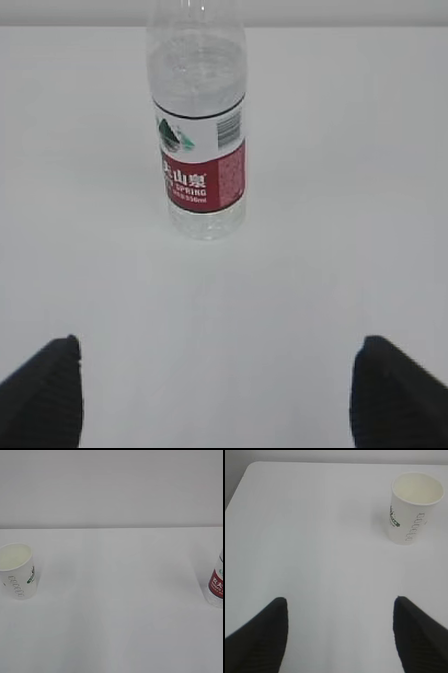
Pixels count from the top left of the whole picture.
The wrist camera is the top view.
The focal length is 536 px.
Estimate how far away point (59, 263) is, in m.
0.414
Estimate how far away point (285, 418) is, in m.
0.335
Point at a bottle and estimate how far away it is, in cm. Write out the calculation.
Location: (198, 121)
Edges: (156, 119), (243, 119)
Span in the image = 243 - 156 = 87 px
True span ≈ 5.8 cm
Distance = focal length · true span / span in the image = 536 · 5.8 / 87 = 35.7 cm
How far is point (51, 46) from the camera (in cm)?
60.0
